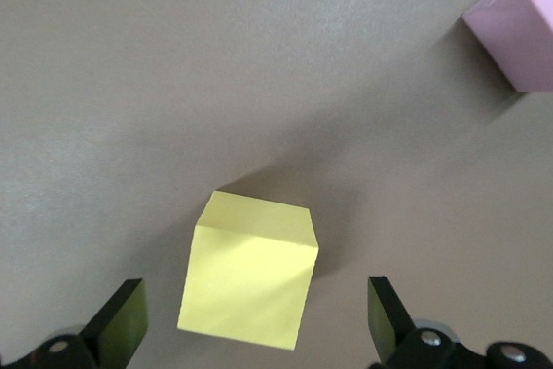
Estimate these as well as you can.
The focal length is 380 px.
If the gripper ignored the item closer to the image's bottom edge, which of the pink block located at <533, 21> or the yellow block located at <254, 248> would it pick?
the pink block
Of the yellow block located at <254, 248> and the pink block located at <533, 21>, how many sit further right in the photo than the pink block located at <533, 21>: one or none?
none
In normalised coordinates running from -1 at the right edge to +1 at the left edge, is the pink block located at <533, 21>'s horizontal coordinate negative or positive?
negative
